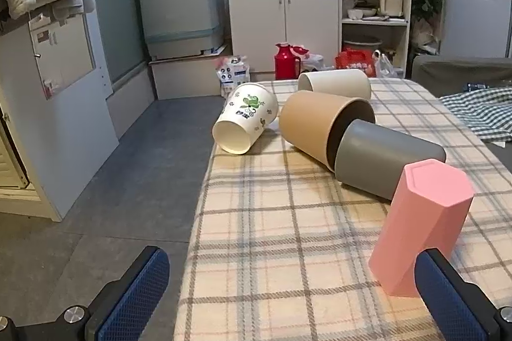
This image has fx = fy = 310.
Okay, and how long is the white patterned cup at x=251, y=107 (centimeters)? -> around 9.9 cm
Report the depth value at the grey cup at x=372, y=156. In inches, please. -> around 11.2 in
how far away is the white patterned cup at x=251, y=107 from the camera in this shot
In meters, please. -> around 0.381 m
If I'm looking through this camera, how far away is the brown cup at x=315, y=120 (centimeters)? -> around 32.5 cm
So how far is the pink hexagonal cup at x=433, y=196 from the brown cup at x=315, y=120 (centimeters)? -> around 17.6 cm
